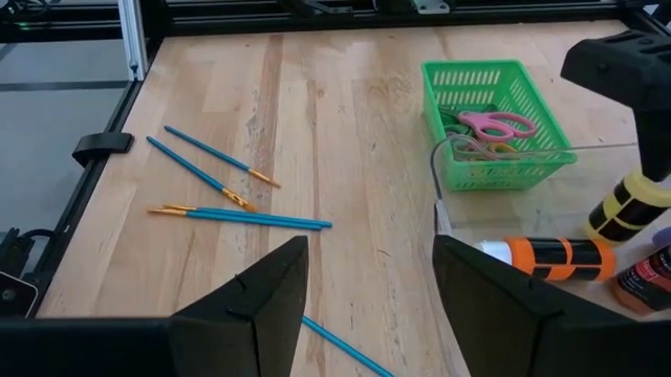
Q1. Tell me the sideways offset of the basket at pixel x=467, y=85 relative to the end effector. Tell me briefly.
A1. Around 14.1 centimetres right.

Q2. If we only count the gripper's forward direction, how far is the white cap at pixel x=497, y=247 from the fingertips? Tell me briefly.
A2. About 13.9 centimetres, forward only.

Q3. How much left-right adjustment before the fingers are lined up with the white cap at pixel x=497, y=247? Tell me briefly.
A3. Just about 11.6 centimetres right.

Q4. Along the tool's pointing axis, how far past the tip is the basket at pixel x=467, y=85? Tell me briefly.
A4. 31.7 centimetres from the fingertips.

